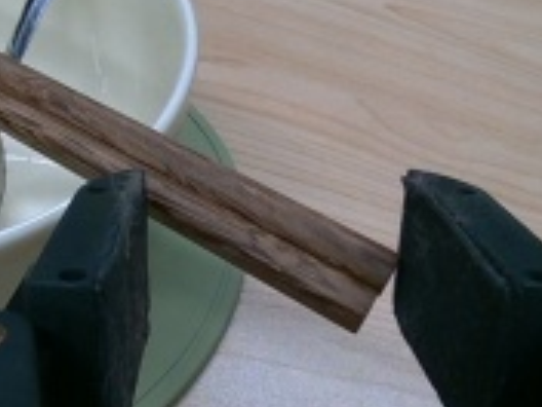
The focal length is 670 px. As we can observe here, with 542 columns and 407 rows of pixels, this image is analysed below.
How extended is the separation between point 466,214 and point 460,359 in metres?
0.018

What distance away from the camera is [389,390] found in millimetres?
174

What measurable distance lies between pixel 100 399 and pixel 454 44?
0.231m

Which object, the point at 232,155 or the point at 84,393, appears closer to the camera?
the point at 84,393

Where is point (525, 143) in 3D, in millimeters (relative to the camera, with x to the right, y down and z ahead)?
(87, -21, 238)

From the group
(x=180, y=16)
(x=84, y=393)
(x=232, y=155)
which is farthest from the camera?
(x=232, y=155)

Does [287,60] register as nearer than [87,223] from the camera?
No

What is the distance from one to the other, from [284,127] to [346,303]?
141 millimetres

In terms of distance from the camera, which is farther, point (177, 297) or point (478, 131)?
point (478, 131)

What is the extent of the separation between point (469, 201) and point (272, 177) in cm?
12.7

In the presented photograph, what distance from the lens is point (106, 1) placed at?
17.5cm

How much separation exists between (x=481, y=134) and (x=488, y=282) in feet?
0.568

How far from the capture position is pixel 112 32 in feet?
0.587

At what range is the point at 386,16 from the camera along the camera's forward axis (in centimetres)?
27.5

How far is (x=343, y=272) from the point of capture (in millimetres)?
94

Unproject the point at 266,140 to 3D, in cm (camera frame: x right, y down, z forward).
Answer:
(-0.2, -2.1, 22.3)

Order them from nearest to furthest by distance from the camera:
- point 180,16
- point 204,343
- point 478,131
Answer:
point 180,16 < point 204,343 < point 478,131

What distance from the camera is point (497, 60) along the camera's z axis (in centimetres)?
26.6

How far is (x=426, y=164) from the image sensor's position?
0.741ft

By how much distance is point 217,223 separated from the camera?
0.322 ft

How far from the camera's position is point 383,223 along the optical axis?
208 mm

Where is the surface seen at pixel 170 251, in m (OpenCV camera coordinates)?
(-0.028, 0.013, 0.186)
